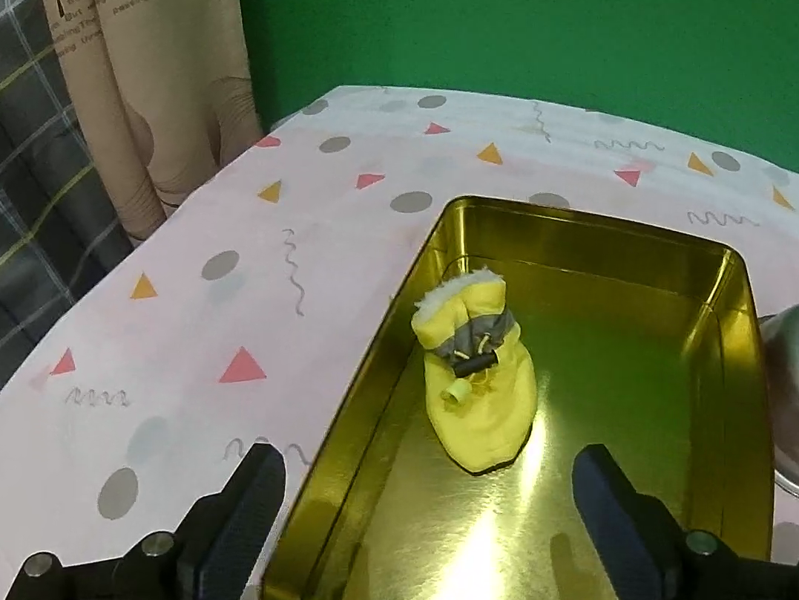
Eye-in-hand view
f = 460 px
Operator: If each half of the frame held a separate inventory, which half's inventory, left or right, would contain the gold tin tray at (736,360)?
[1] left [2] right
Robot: [2]
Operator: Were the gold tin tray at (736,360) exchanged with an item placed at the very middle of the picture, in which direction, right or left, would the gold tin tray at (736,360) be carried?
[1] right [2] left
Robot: [2]
